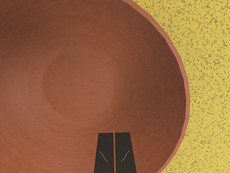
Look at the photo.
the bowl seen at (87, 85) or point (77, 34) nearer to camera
point (77, 34)

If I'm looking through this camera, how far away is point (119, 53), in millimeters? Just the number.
172

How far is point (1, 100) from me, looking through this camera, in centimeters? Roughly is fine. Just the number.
17

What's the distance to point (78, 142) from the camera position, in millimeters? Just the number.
205

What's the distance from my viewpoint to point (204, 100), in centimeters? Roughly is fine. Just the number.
20

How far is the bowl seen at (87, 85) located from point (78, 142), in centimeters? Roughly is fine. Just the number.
7

